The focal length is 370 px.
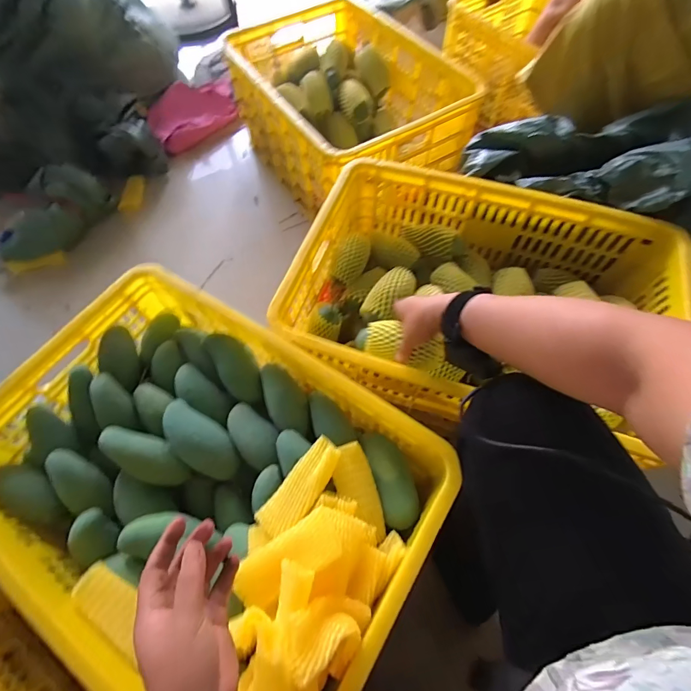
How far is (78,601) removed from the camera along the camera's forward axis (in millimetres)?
427

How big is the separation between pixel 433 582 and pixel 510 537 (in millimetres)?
347

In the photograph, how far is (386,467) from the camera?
0.516m

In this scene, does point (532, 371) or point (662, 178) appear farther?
point (662, 178)

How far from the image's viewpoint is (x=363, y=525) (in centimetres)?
44.0

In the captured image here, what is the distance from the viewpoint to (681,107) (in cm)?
69.4

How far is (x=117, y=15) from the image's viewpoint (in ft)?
3.678

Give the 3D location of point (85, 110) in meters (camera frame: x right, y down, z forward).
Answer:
(-0.750, -0.677, 1.037)

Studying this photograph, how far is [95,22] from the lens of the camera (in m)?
1.082

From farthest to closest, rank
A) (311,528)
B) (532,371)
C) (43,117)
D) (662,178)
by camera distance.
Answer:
(43,117) → (662,178) → (311,528) → (532,371)

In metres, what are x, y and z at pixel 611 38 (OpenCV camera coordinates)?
(0.489, -0.566, 0.685)

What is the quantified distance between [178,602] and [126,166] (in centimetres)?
122.7

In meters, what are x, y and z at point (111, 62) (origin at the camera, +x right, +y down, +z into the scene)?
(-0.754, -0.910, 1.155)

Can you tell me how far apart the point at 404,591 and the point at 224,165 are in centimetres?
257.3

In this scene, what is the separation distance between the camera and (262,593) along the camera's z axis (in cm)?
42.7

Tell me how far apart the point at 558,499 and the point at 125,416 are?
581mm

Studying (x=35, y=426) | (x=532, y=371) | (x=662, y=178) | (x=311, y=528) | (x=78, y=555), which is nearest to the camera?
(x=532, y=371)

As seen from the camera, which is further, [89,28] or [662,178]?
[89,28]

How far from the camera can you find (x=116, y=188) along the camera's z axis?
1.093 meters

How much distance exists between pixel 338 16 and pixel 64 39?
810 millimetres

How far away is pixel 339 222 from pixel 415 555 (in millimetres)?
588

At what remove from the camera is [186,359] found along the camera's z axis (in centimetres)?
62.6

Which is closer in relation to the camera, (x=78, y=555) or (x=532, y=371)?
(x=532, y=371)
